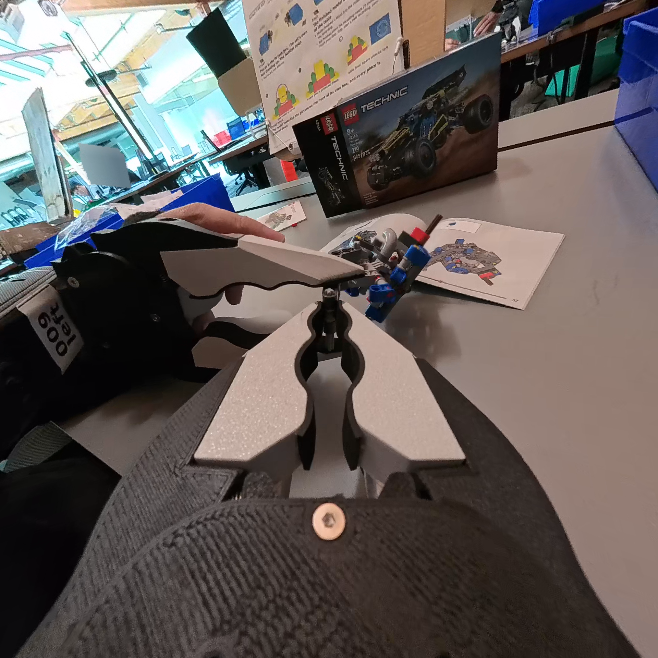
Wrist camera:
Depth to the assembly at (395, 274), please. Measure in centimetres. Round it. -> 18 cm.
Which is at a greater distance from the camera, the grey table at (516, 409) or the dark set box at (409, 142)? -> The dark set box.
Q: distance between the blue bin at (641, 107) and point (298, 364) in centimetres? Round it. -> 44 cm.
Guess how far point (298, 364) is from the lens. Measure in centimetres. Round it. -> 9 cm.
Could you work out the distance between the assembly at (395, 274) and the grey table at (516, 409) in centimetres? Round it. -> 11 cm.
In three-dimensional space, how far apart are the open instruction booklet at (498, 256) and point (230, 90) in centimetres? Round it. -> 233 cm.
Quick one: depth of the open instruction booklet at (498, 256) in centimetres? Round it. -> 25 cm.
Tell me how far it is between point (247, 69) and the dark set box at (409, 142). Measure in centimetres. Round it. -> 195 cm.
